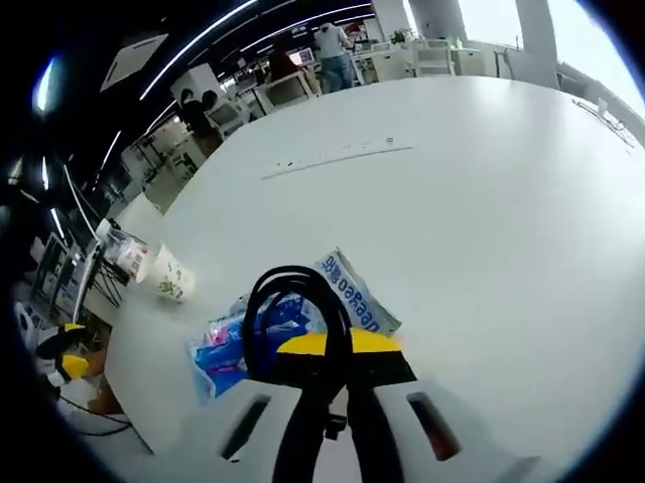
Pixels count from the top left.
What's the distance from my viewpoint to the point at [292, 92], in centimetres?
164.6 centimeters
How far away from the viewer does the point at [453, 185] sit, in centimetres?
24.8 centimeters
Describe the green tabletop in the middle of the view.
The tabletop is white rather than green, and it's mostly bare and smooth.
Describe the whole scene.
A wide-angle view shows a large white table in an office, with crinkled packets lying near a gripper that has black cables looped above it. A patterned cup and a clear bottle are at the left, and people, desks and chairs are in the background under strip lights.
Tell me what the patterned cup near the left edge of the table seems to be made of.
It looks like it's made of paper.
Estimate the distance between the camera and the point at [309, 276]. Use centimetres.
15.6 centimeters
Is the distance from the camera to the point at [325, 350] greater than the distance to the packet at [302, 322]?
no
